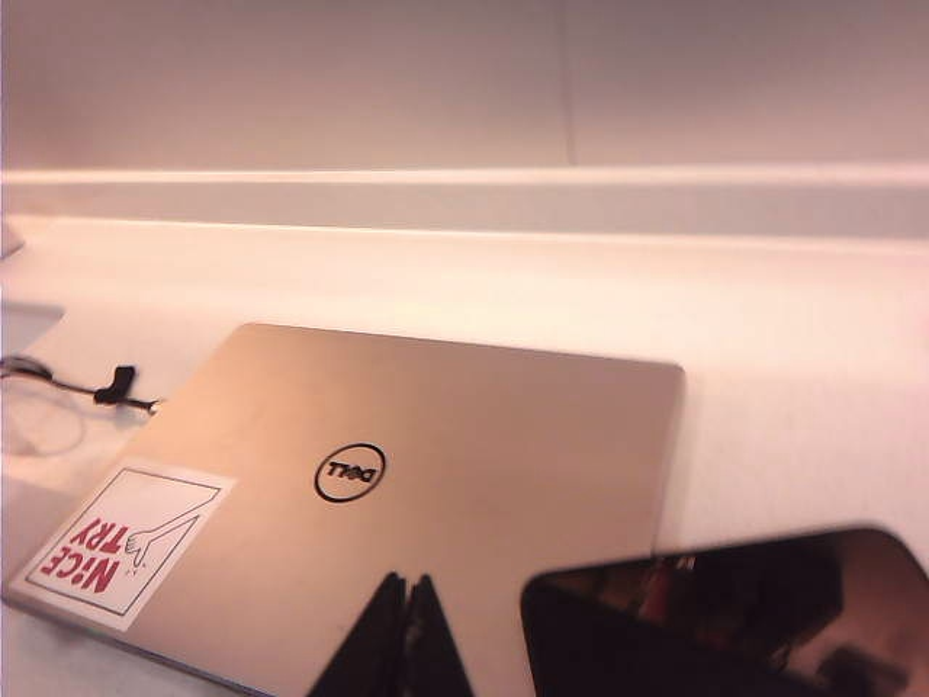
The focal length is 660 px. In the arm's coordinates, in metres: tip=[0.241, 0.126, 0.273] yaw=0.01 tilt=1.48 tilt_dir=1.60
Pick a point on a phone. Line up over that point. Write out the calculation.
Phone: pixel (733, 617)
Where the gripper would land: below the image
Gap right in the image ≈ 0.084 m
Gap up in the image ≈ 0.099 m
Image right, in the arm's axes = (cos(yaw), sin(yaw)) = (cos(0.01), sin(0.01)) = (1.000, 0.010)
Image up, in the arm's axes = (-sin(yaw), cos(yaw)) = (-0.010, 1.000)
Move = gap right · image right + gap up · image up = 0.084 · (1.000, 0.010) + 0.099 · (-0.010, 1.000) = (0.083, 0.100) m
Goal = tip + move = (0.241, 0.126) + (0.083, 0.100) = (0.324, 0.226) m
Distance to move = √(0.083² + 0.100²) = 0.130 m
Already lined up (within 0.02 m)? 0.130 ≥ 0.02, so no
